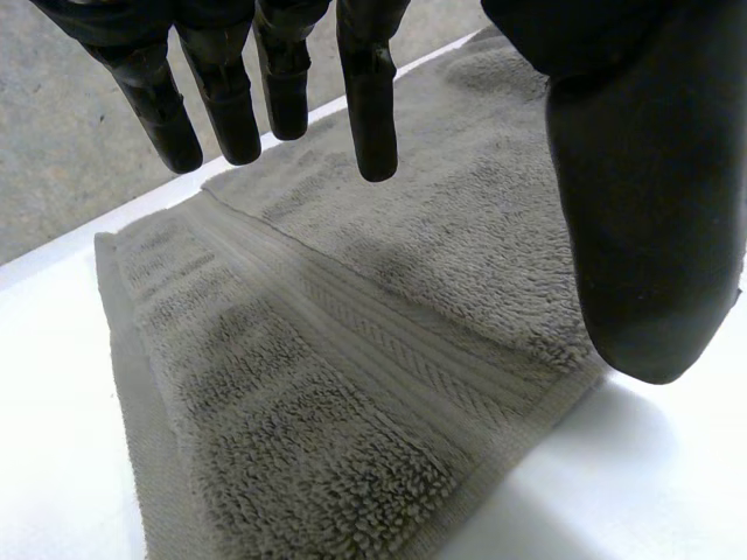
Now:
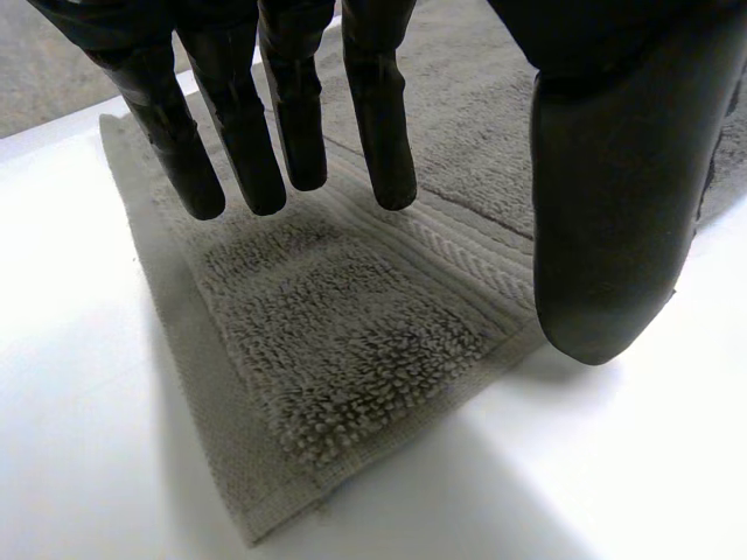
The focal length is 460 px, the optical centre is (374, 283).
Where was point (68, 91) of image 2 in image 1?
[71, 209]
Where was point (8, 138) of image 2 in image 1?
[17, 259]
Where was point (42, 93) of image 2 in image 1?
[48, 214]
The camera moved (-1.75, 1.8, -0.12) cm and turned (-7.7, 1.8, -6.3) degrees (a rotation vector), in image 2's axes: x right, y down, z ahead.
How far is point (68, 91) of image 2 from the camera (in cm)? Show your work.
Same point in image 1: (71, 209)
Lens distortion: small
With the camera's turn undone = (71, 209) rotated by (7.7, -1.8, 6.3) degrees = (52, 105)
Shift in x = 52 - 68 = -16 px
Pixels from centre = 52 - 374 = -322 px
Depth = (focal length * move right - pixels from centre * move ahead) / shift = (460 * (-1.75) - (-322) * (-0.12)) / (-16) = (-805 - 38.64) / (-16) = -843.64 / (-16) = 52.7 cm
